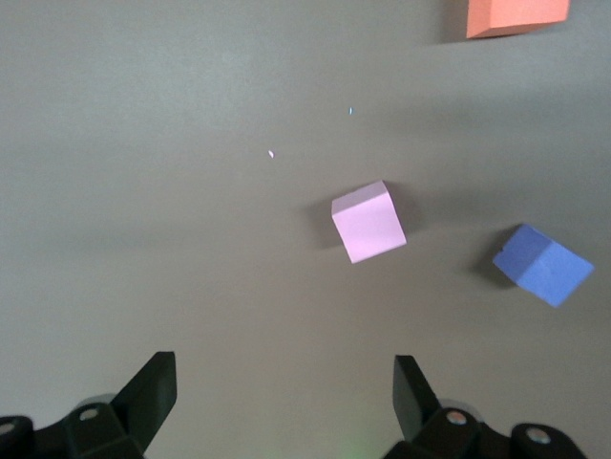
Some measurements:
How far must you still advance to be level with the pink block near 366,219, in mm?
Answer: 226 mm
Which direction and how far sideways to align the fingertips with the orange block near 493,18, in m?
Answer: right 0.170 m
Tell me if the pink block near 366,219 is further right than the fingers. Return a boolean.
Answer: true
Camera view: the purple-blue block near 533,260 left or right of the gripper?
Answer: right
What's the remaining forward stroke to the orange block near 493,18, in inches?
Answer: 6.9 in
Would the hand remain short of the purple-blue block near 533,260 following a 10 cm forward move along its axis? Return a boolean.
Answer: true
